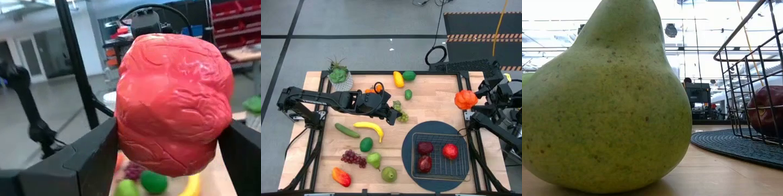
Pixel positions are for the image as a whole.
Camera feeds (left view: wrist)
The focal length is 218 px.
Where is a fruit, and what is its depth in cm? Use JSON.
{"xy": [173, 112], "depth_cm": 8.3}
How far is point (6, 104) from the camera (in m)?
5.09
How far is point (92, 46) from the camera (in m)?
5.35
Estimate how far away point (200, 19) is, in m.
4.53
